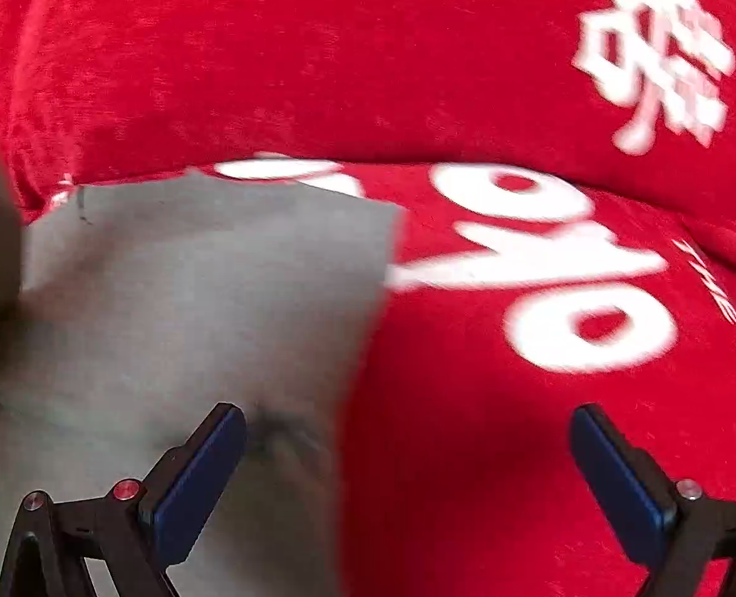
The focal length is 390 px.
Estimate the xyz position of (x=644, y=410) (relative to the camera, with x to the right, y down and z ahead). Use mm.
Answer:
(149, 62, 164)

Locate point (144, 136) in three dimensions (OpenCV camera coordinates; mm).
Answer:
(-199, -140, 274)

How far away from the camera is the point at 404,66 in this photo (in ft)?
0.75

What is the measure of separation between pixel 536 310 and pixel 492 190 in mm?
112

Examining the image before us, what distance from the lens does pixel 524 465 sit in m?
0.15

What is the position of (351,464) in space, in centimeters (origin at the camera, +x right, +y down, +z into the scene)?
(-0.8, 7.1, 15.4)

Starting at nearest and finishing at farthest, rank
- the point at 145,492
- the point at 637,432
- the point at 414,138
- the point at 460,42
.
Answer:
the point at 145,492, the point at 637,432, the point at 460,42, the point at 414,138

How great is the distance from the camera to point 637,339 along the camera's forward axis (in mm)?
195

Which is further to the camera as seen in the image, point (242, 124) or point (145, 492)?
point (242, 124)

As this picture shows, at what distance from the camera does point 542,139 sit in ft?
0.84

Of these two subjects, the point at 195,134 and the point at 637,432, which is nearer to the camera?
the point at 637,432

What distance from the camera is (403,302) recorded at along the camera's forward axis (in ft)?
0.69

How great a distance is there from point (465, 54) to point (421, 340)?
0.19 metres

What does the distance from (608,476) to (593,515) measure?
83 millimetres

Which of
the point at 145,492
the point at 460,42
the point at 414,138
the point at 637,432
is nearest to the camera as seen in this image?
the point at 145,492

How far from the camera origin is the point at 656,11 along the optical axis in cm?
16.3

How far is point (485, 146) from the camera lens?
0.27m

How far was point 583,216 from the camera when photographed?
27.0cm

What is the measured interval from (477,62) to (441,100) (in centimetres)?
3.9

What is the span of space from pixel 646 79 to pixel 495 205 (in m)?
0.17

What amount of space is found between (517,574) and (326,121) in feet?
0.99

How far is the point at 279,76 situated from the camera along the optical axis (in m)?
0.24

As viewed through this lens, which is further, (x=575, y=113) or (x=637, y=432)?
(x=575, y=113)
